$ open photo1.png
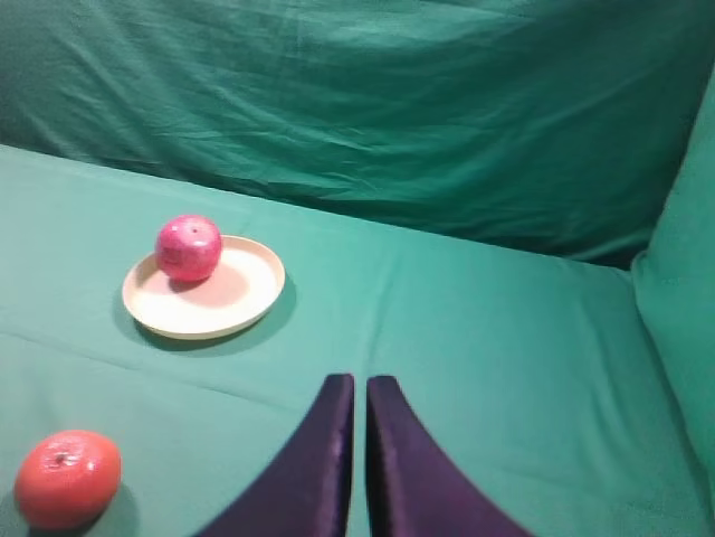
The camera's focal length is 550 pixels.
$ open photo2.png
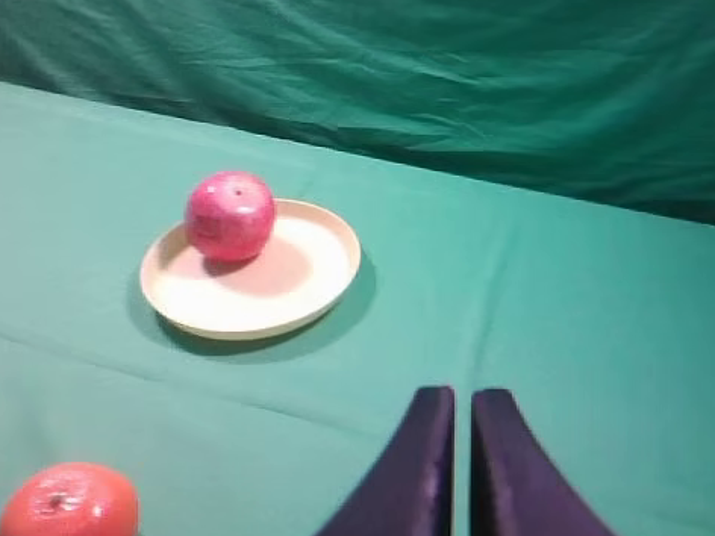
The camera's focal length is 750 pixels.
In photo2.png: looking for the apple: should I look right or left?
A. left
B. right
A.
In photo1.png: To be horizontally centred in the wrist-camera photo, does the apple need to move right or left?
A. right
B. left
A.
